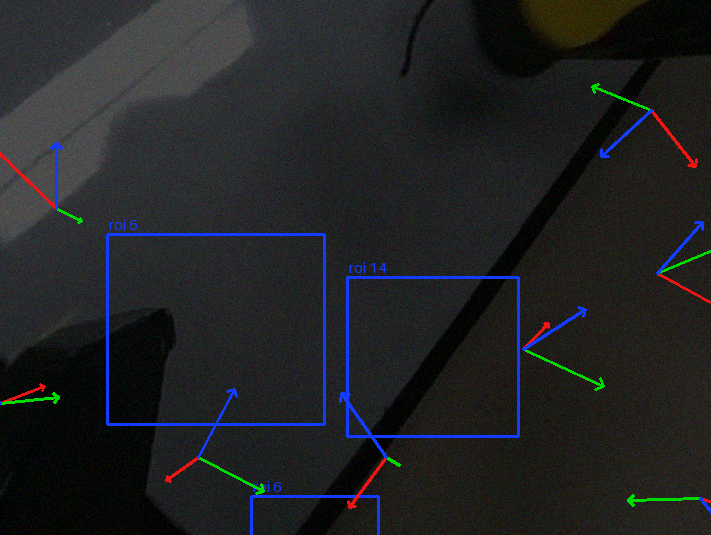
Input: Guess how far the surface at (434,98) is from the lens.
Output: 19.5 cm
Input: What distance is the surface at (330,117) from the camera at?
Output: 17.8 cm
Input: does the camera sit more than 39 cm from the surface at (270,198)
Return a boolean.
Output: false
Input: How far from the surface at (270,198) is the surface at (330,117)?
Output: 2.4 cm
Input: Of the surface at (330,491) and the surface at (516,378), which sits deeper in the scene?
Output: the surface at (516,378)
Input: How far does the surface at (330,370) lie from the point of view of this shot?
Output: 16.5 cm
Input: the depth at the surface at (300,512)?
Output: 15.5 cm
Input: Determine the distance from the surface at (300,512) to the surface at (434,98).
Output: 9.8 cm
